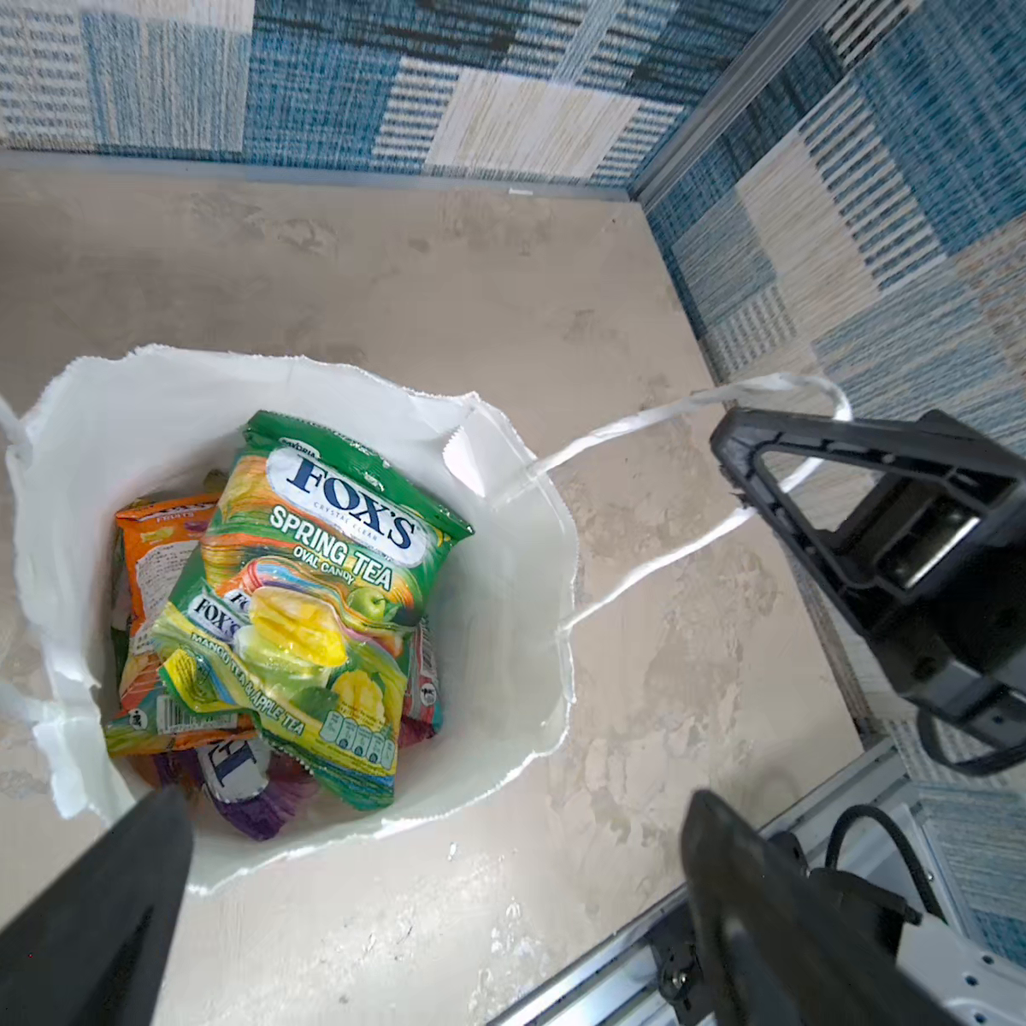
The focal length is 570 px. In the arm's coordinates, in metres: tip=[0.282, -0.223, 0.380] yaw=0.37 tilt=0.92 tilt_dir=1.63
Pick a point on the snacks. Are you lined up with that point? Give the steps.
Snacks: at (319, 578)
Going straight down, the gripper lands at: (257, 779)
Offset right in the picture ~ 0.016 m
Offset up in the picture ~ 0.086 m
Picture right, in the arm's axes = (cos(yaw), sin(yaw)) = (cos(0.37), sin(0.37)) = (0.932, 0.362)
Picture up, in the arm's axes = (-sin(yaw), cos(yaw)) = (-0.362, 0.932)
Move = offset right * picture right + offset up * picture up = 0.016 * (0.932, 0.362) + 0.086 * (-0.362, 0.932) = (-0.016, 0.086) m
Goal = tip + move = (0.282, -0.223) + (-0.016, 0.086) = (0.266, -0.137) m
Distance to move = sqrt((-0.016)**2 + 0.086**2) = 0.087 m
Lined up (within 0.02 m)? 0.087 >= 0.02, so no
